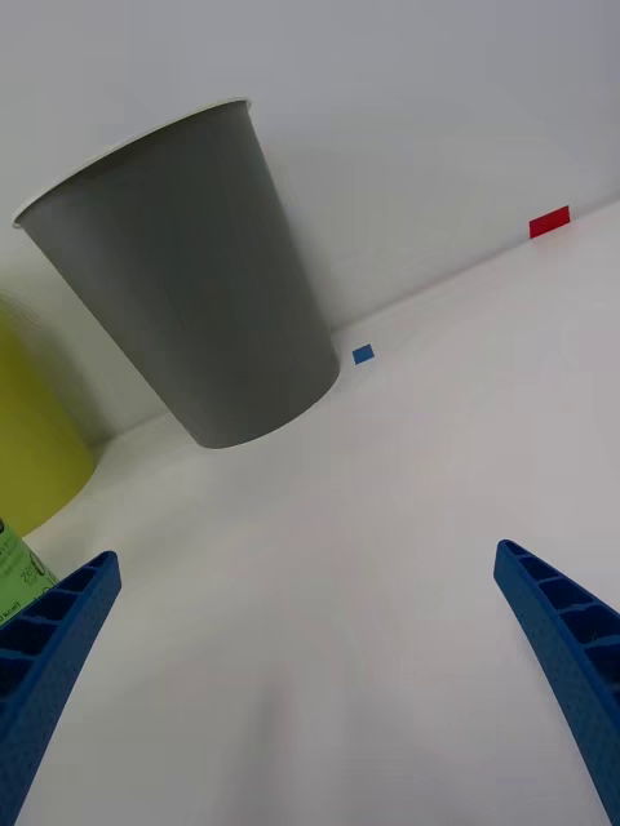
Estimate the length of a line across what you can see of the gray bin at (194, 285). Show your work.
Physical span ≈ 22.9 cm
Opposite edges: (122, 146), (254, 438)
Span in the image = √((254 - 122)² + (438 - 146)²) = 320 px
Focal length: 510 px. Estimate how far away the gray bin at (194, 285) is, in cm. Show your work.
Distance from the camera = focal length × physical span / span in the image = 510 × 22.9 / 320 = 36.5 cm
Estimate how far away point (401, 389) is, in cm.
38.5
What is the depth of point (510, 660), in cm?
17.3
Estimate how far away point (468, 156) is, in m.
0.515
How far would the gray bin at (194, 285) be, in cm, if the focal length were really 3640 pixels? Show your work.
Distance from the camera = focal length × physical span / span in the image = 3640 × 22.9 / 320 = 260.5 cm
